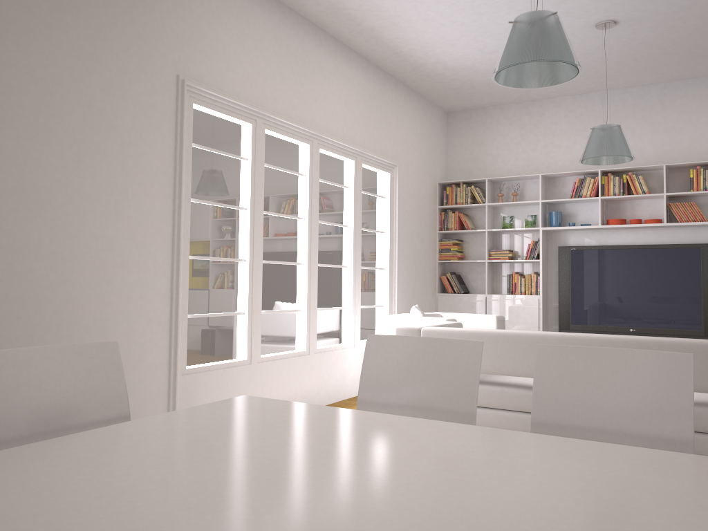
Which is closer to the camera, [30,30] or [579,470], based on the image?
[579,470]

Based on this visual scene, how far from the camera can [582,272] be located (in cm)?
729

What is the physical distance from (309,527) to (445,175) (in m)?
7.58

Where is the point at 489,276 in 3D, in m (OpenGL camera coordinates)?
(1.71, -0.31, -7.73)

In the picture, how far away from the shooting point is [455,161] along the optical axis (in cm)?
835

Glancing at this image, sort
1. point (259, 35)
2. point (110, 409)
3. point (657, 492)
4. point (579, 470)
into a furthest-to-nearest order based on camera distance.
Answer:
point (259, 35) > point (110, 409) > point (579, 470) > point (657, 492)

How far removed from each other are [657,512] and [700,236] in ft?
21.6

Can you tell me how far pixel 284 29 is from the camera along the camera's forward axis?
205 inches

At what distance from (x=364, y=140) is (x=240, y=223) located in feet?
6.94

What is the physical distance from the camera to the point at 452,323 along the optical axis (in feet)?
14.7

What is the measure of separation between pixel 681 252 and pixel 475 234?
241 centimetres

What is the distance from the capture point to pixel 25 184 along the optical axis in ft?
10.6

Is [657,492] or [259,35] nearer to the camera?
[657,492]

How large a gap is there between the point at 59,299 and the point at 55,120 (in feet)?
3.22

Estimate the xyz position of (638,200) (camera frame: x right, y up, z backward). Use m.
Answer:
(3.29, 0.61, -7.10)

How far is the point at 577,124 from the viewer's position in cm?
757

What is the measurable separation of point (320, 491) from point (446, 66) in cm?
611

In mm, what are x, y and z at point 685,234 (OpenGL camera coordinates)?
(3696, 208, -6835)

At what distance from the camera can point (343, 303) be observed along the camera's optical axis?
239 inches

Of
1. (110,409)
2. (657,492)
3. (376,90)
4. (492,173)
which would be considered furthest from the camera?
(492,173)

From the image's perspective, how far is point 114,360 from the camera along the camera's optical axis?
2.01 meters

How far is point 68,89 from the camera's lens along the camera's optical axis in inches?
136
